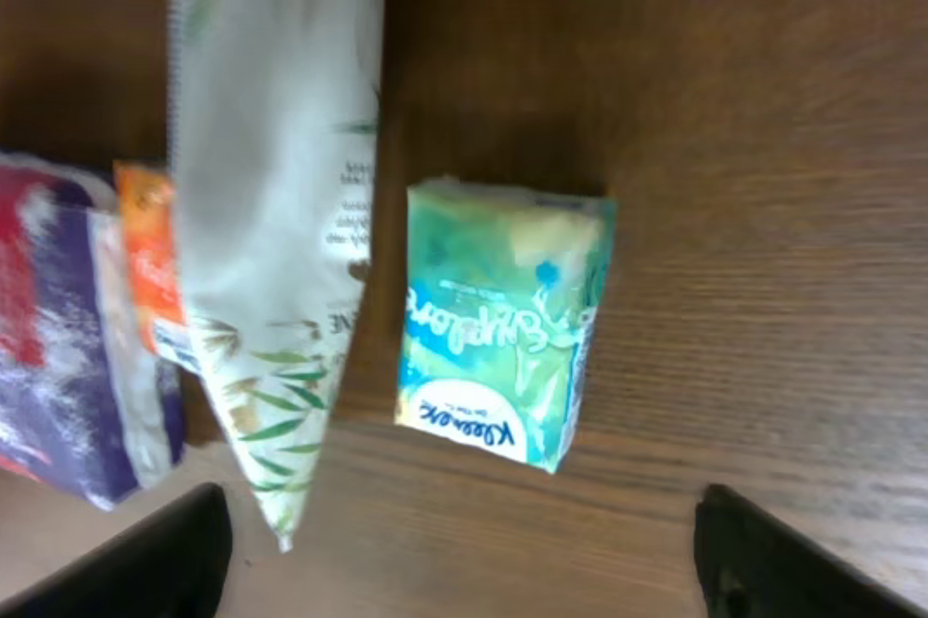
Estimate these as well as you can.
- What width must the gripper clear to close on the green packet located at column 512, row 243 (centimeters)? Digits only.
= 5.2
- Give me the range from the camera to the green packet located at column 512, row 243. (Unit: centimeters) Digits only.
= 14.6
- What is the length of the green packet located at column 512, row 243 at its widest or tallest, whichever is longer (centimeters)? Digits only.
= 7.6
